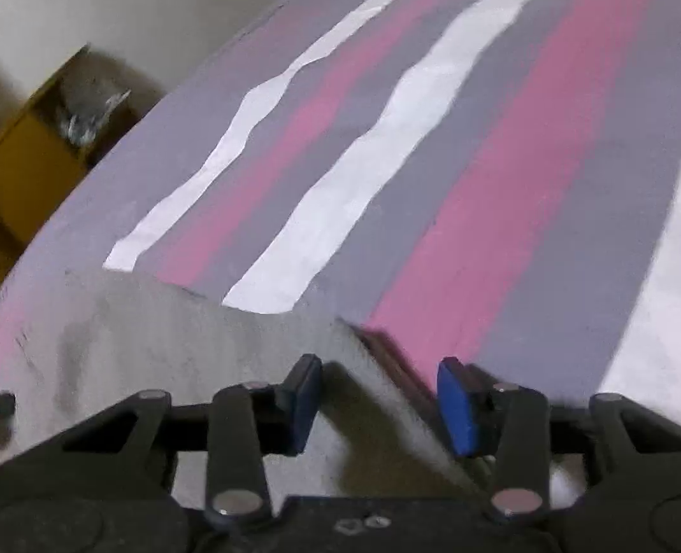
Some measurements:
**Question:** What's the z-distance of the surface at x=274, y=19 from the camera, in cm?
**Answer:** 58.2 centimetres

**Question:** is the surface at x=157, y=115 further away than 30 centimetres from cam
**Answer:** yes

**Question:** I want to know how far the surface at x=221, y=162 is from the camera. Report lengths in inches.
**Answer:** 14.1 inches

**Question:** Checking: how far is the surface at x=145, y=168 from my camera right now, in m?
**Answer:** 0.455 metres

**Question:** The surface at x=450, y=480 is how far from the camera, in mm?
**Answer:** 116 millimetres

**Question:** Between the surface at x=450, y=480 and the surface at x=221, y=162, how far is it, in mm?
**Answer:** 306 millimetres

